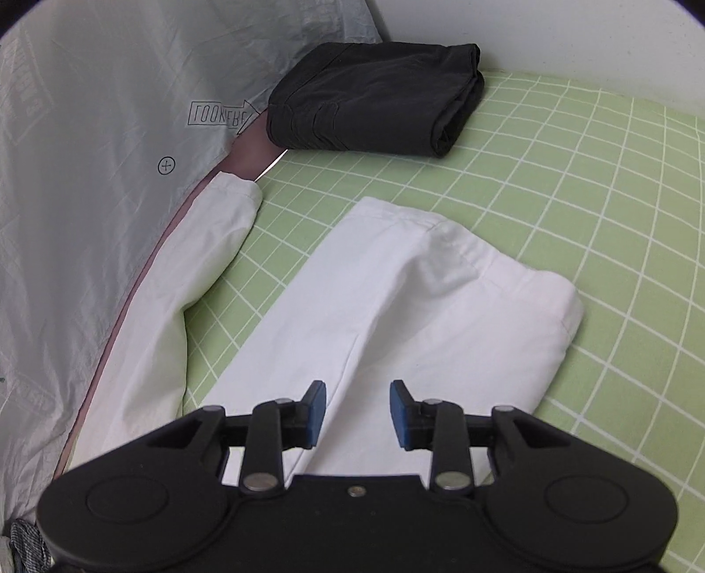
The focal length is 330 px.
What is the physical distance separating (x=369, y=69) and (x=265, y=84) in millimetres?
178

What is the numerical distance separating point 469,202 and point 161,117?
41.4 centimetres

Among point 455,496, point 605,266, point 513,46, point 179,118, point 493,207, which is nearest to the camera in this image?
point 455,496

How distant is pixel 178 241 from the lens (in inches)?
15.66

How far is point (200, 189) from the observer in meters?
0.436

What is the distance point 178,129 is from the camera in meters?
0.368

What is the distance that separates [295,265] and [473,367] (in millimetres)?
204

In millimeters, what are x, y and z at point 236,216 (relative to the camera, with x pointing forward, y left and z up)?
(398, 158, 117)

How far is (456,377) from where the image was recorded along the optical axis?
0.193 m

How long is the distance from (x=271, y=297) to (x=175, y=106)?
0.320 meters

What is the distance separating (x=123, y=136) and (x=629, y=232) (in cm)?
57.0

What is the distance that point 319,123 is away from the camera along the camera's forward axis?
0.353 metres

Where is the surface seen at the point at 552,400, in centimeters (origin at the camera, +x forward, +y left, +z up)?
(16.4, -11.5, -5.7)

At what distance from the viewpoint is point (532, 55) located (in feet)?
0.971

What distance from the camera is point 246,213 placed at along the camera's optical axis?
401 mm

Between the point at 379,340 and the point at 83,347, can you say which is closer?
the point at 379,340

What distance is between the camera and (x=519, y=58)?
315 millimetres

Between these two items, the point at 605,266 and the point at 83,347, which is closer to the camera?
the point at 605,266

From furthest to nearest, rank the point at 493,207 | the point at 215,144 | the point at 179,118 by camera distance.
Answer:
1. the point at 215,144
2. the point at 179,118
3. the point at 493,207

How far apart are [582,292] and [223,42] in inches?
21.19

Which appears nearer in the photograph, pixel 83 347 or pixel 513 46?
pixel 513 46

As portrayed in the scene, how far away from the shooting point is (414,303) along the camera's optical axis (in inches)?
8.82

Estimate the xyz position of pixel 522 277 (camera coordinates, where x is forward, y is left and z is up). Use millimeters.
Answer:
(204, -113, 19)
